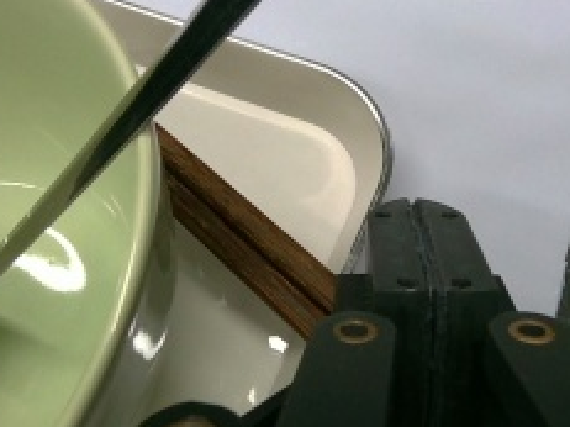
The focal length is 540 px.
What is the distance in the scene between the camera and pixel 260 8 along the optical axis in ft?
0.58

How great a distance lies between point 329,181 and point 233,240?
0.158ft

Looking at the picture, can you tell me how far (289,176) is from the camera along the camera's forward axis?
148 millimetres

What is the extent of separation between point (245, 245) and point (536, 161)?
0.297ft

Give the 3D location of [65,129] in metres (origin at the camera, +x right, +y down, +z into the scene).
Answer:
(-0.043, -0.017, 0.115)

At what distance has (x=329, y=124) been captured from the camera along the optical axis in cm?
14.9

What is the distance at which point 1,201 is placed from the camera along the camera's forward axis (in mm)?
136

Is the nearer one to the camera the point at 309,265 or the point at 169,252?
the point at 169,252

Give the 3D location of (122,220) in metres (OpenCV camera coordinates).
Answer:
(-0.035, 0.002, 0.125)

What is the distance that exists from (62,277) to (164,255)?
0.220 ft

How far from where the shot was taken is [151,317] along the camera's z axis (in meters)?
0.08

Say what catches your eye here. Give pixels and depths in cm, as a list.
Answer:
- chopstick [240, 238]: 10.4 cm

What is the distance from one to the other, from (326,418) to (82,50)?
7.1 centimetres

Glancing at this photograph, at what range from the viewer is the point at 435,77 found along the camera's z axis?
6.26 inches

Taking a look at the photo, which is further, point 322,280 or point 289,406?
point 322,280

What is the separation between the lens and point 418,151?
0.489 ft

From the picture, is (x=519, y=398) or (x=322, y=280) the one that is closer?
(x=519, y=398)

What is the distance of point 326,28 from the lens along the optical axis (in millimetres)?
171
